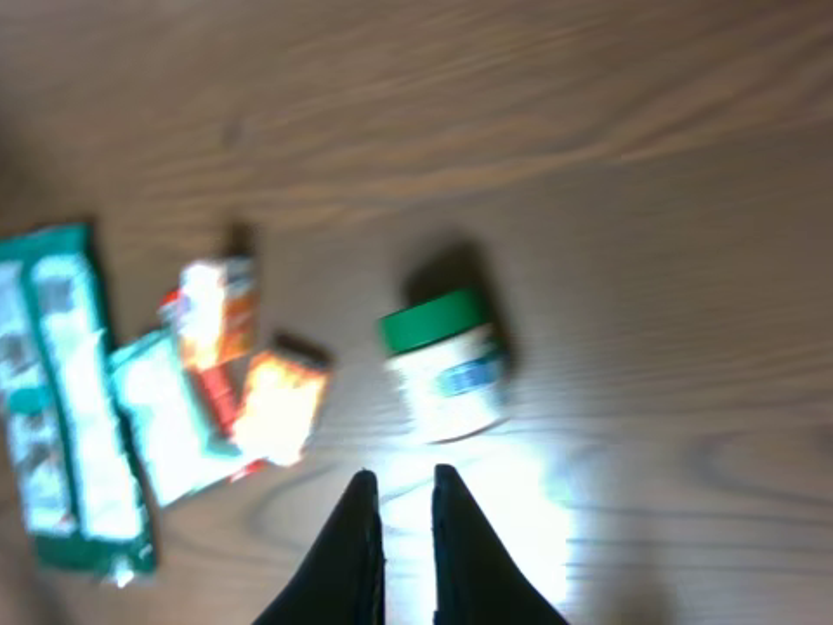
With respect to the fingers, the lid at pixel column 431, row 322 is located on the right.
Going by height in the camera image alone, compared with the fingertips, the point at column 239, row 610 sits lower.
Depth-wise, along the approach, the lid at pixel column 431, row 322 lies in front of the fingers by 0.234 m.
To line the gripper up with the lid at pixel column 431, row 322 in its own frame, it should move 0.021 m right and 0.076 m down.
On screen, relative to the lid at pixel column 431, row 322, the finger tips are lower.
